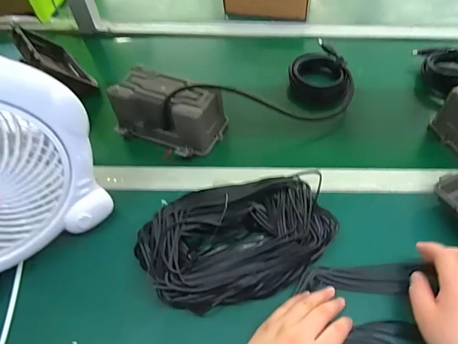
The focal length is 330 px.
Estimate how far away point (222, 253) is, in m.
0.379
